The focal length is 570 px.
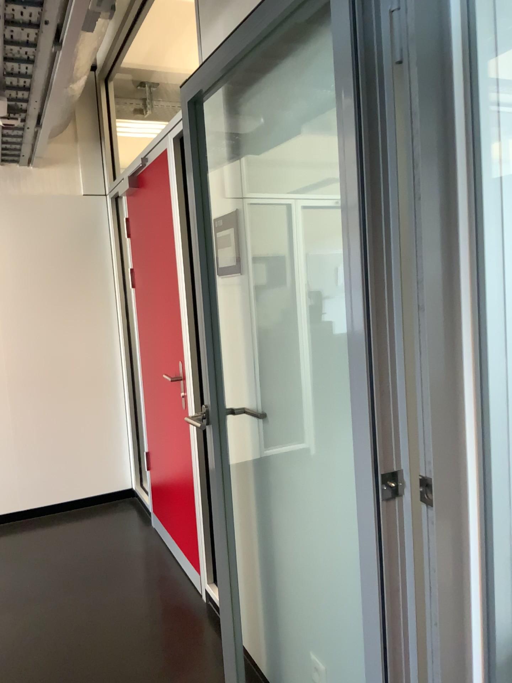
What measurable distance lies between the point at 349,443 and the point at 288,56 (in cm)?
100

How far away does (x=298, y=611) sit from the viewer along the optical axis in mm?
1723

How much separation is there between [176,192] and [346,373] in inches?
34.2

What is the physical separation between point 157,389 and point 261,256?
1691 millimetres

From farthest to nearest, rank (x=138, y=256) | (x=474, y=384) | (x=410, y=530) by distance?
(x=138, y=256) → (x=410, y=530) → (x=474, y=384)

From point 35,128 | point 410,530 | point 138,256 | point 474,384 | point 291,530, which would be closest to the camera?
point 474,384

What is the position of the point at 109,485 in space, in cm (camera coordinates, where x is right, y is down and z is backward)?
(-105, 104, -406)

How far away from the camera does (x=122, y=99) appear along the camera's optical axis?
4.03 m

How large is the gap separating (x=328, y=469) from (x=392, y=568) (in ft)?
1.31

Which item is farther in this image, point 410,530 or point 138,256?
point 138,256

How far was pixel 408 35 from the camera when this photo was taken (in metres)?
0.98

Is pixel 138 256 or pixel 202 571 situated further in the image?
pixel 138 256

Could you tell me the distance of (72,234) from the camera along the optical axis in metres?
3.86

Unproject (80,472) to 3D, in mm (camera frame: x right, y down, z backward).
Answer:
(-1227, 920, -3967)

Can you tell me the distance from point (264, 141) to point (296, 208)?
0.91 ft

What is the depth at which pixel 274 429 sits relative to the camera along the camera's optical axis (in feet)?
5.81

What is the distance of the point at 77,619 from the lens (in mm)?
2580

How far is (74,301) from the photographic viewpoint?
3.89m

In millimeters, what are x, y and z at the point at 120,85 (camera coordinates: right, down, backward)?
(-958, -1775, -4000)

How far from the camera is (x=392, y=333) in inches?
43.0

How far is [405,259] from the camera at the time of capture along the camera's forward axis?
1112mm

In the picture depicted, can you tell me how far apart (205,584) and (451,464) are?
4.12ft

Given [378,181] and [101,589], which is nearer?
[378,181]
